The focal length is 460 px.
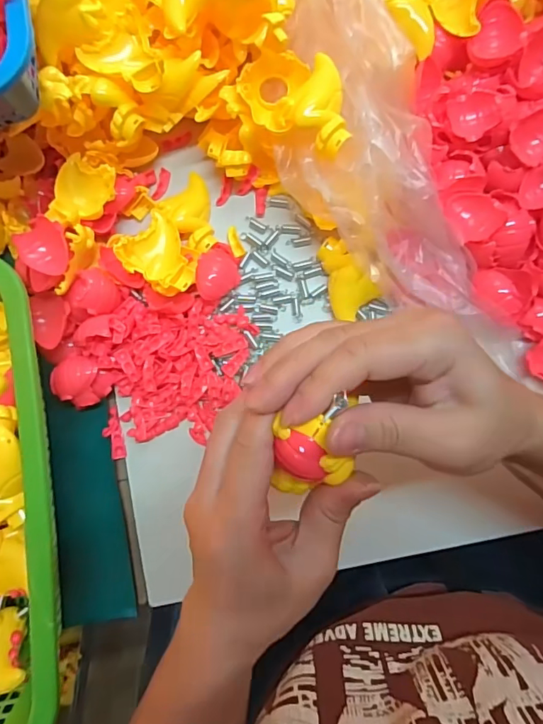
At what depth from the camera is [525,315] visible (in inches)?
15.22

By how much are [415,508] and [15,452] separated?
0.323 metres

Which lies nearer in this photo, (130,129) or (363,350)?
(363,350)

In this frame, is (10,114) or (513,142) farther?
(513,142)

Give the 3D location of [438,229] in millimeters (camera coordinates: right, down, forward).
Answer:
(130, -104, 359)

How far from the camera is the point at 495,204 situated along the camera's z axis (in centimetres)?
35.9

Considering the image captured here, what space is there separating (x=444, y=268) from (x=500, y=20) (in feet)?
0.658

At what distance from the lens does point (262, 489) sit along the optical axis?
0.206 metres

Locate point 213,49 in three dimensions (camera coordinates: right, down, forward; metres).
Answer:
(-0.048, -0.260, 0.365)

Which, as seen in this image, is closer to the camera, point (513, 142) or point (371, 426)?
point (371, 426)

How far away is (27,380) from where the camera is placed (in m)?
0.322

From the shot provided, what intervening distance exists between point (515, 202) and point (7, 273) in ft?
1.280

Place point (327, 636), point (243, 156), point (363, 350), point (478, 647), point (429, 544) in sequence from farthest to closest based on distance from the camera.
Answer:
1. point (429, 544)
2. point (243, 156)
3. point (327, 636)
4. point (478, 647)
5. point (363, 350)

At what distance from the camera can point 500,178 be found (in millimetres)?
369

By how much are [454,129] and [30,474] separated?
1.344 ft

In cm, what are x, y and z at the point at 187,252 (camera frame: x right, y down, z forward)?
(-7.3, -9.7, 39.7)

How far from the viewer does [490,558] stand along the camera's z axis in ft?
1.362

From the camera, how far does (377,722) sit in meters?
0.280

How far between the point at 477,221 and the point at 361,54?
15.4cm

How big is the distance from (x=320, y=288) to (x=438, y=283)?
0.316ft

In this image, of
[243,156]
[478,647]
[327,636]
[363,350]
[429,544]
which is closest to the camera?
[363,350]

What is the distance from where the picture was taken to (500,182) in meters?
0.369

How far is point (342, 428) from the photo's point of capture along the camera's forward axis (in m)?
0.190
